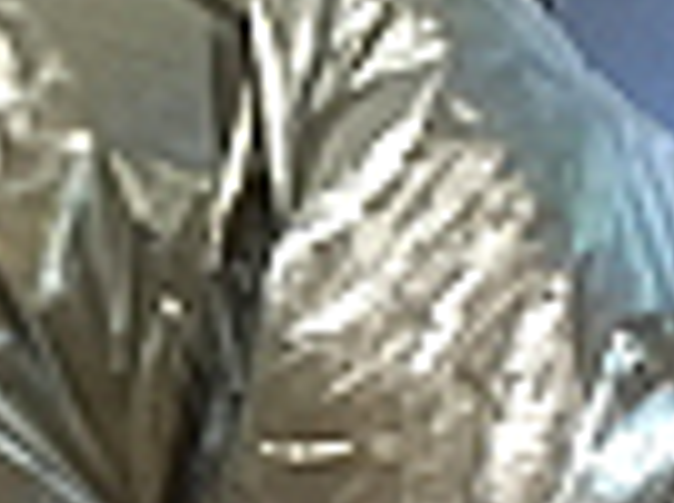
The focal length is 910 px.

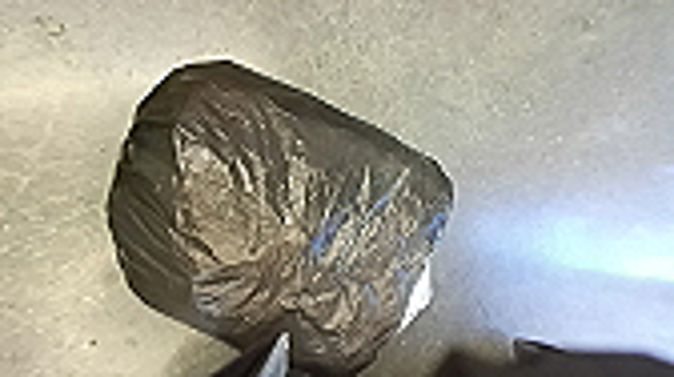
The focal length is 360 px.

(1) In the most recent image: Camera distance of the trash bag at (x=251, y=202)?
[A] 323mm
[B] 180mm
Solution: A
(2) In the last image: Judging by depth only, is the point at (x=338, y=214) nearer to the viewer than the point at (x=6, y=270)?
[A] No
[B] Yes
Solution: B
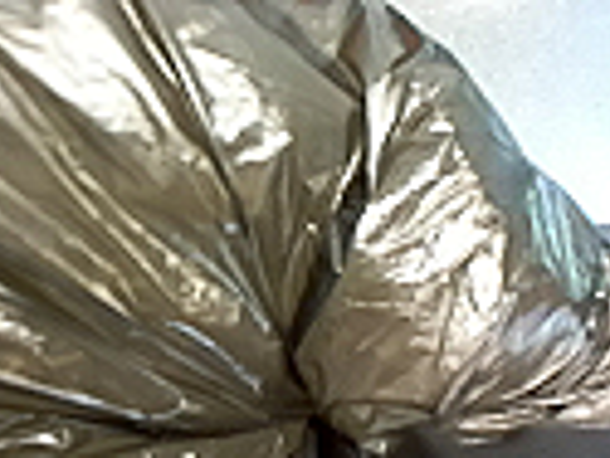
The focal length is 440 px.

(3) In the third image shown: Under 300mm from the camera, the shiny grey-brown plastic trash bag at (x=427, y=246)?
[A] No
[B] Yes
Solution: B
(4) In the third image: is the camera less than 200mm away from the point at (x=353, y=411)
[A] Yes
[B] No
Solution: A
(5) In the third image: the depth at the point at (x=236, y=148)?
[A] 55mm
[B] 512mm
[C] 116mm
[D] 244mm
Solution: C
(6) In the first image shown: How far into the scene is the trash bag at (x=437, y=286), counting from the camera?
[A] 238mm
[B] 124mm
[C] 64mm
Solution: B
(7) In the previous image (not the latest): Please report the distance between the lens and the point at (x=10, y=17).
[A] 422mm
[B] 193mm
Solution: A
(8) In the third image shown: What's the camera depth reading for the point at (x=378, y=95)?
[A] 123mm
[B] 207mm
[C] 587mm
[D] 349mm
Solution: A
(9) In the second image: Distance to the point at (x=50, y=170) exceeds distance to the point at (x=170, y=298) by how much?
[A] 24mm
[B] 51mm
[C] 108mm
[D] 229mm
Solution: C
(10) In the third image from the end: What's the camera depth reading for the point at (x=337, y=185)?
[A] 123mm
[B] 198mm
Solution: A
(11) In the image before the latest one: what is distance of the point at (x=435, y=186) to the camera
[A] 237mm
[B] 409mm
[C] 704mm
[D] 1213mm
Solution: B
